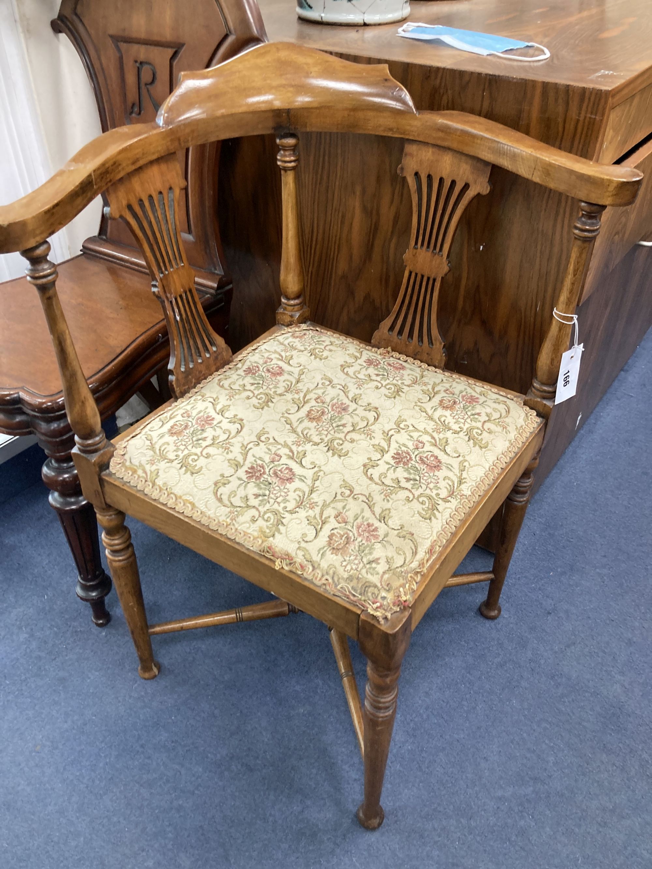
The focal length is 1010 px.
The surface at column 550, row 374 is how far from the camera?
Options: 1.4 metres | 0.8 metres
1.4 metres
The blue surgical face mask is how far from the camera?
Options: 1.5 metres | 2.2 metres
1.5 metres
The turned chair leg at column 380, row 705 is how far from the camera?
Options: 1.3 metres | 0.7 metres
1.3 metres
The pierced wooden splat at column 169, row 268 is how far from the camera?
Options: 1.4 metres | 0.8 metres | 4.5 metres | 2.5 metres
1.4 metres
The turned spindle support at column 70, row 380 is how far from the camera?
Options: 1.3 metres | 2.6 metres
1.3 metres
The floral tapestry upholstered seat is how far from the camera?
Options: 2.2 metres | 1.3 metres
1.3 metres
